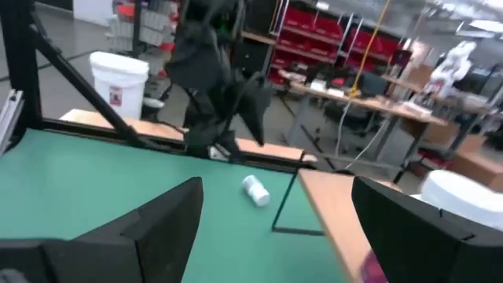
**Question:** gripper-frame offset to the white bottle, in meters? Digits only. Use signs: + is left and up and forward.
**Answer:** +0.003, -0.229, +0.382

